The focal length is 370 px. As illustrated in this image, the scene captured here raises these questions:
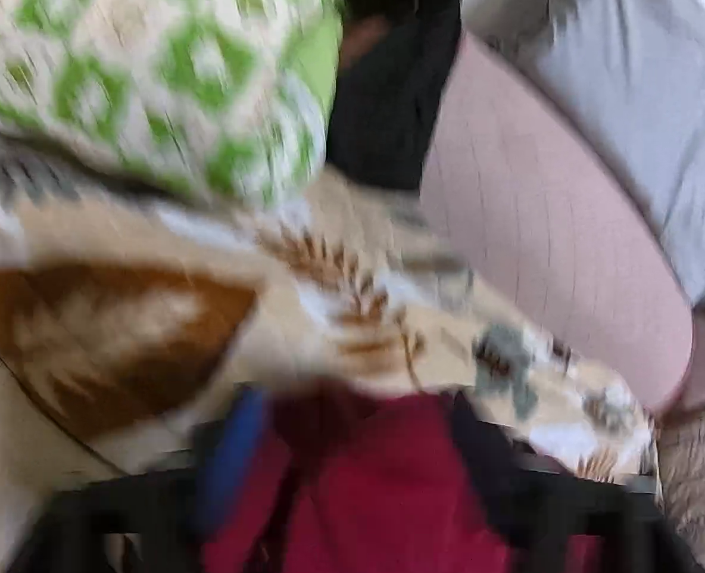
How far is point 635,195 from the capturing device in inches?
15.21

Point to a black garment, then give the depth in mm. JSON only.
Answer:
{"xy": [392, 63], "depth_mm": 265}

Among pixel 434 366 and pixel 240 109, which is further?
pixel 434 366

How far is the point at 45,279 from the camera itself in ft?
0.463

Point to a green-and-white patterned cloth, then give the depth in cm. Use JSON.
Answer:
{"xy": [118, 52], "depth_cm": 11.6}

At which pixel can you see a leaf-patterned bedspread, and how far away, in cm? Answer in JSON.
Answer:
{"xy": [118, 331], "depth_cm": 16.2}

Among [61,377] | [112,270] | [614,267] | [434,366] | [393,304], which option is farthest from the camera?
[614,267]

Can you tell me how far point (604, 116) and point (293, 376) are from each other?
45.0 cm

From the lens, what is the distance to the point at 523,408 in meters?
0.288

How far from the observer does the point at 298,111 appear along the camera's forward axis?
0.200m

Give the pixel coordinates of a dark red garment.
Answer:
(387,510)

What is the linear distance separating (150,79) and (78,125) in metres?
0.047

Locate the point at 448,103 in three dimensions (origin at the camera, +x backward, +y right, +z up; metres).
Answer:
(-0.280, 0.081, 0.157)

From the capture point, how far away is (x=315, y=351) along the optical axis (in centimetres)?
21.3

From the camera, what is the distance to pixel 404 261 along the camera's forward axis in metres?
0.311

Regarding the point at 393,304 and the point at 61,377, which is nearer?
the point at 61,377

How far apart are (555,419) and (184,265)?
34.6 cm

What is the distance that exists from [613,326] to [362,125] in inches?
14.98

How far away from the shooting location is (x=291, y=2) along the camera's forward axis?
0.150m

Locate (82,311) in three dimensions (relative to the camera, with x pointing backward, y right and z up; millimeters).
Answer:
(-152, -139, -11)

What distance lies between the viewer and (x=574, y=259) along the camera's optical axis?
340 mm
